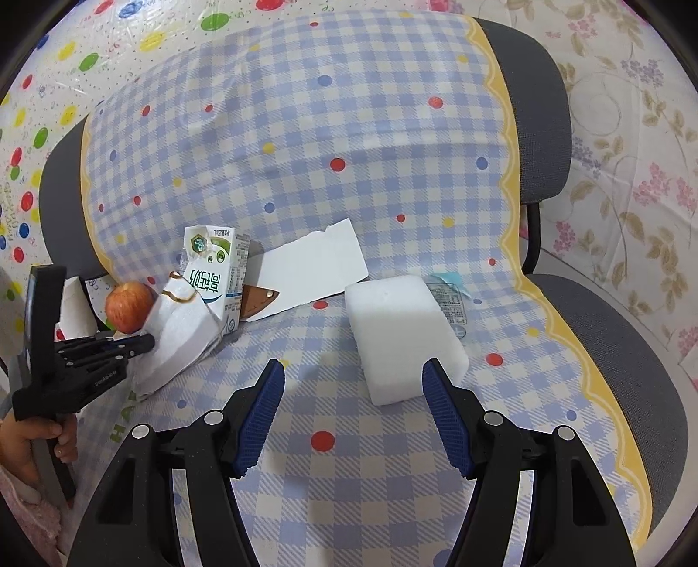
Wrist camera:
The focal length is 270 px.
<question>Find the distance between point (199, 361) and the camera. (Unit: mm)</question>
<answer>Around 222 millimetres.</answer>
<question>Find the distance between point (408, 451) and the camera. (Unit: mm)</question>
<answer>Around 147 millimetres.</answer>
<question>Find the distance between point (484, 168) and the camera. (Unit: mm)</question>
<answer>Around 250 millimetres.</answer>
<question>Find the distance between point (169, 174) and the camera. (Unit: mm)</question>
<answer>Around 226 millimetres.</answer>
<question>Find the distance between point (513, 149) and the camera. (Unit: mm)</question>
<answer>Around 233 millimetres.</answer>
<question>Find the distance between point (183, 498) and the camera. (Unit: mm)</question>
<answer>Around 113 millimetres.</answer>
